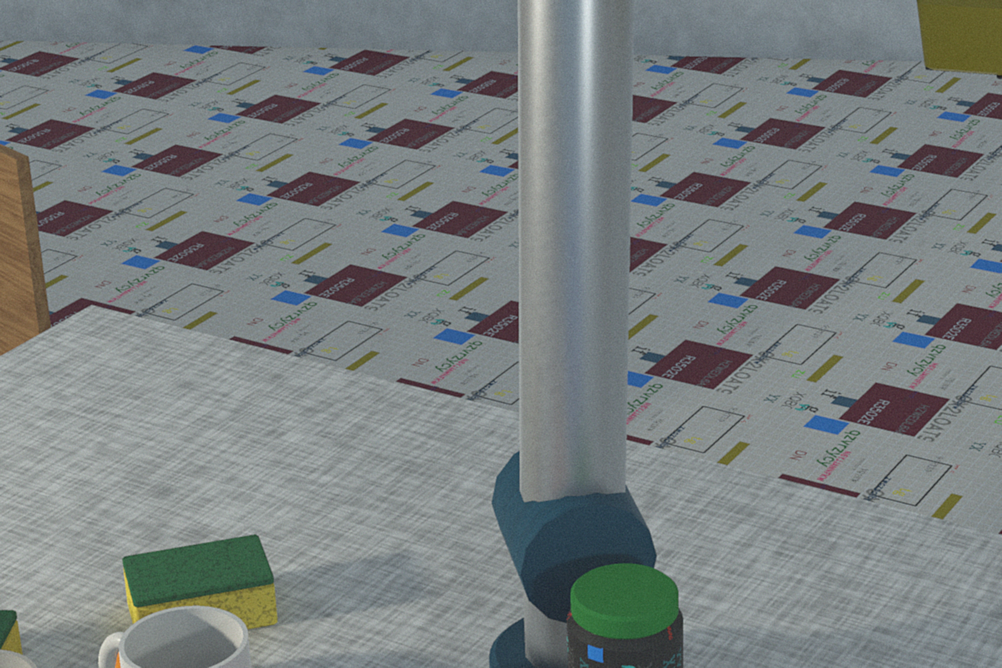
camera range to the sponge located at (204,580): 153 centimetres
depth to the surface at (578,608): 131 centimetres
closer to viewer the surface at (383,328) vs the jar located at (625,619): The jar located at (625,619)
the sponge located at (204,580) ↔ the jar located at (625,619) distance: 36 centimetres
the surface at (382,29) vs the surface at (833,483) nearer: The surface at (833,483)
